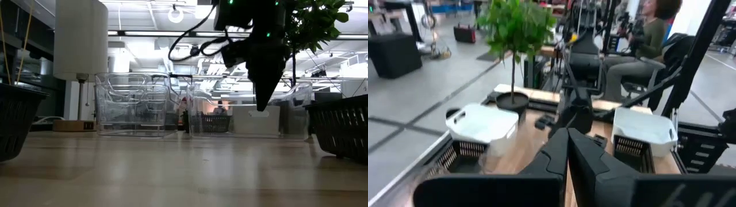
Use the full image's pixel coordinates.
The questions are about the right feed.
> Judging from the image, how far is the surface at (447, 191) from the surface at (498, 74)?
about 352 cm
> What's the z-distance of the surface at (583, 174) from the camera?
about 7 cm
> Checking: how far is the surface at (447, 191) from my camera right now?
about 3 cm
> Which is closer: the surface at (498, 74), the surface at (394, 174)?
the surface at (394, 174)
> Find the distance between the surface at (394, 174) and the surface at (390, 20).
about 295 cm
